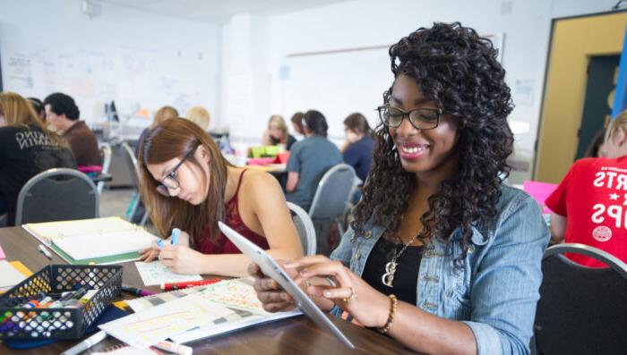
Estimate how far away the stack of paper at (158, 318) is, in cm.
86.5
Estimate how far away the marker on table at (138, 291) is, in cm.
105.9
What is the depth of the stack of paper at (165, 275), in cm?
119.5
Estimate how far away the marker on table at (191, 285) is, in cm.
112.4
